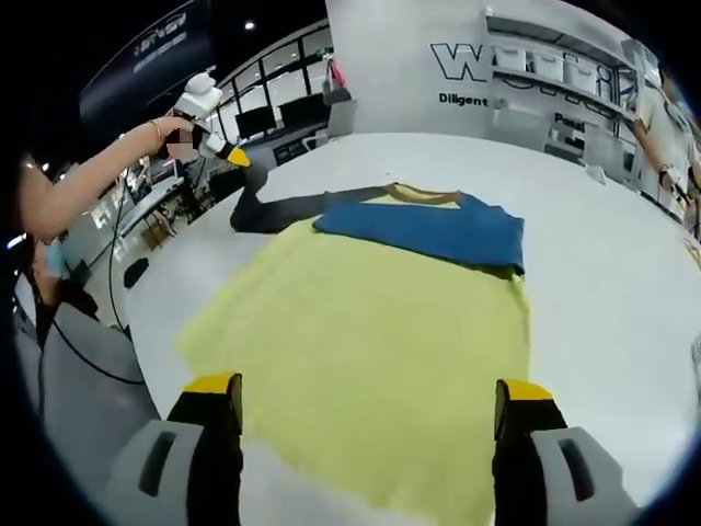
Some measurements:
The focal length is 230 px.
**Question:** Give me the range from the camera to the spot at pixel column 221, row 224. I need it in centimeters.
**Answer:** Approximately 45.3 cm

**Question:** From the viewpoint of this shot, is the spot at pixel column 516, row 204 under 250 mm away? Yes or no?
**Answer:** No

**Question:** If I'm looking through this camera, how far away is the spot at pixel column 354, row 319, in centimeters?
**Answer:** Approximately 21.5 cm

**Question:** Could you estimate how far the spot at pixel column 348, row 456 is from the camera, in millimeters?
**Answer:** Approximately 126 mm

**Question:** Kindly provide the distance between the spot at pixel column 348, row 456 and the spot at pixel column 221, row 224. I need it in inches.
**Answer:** Approximately 20.3 in

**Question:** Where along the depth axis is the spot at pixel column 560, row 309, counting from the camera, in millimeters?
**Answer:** Approximately 177 mm

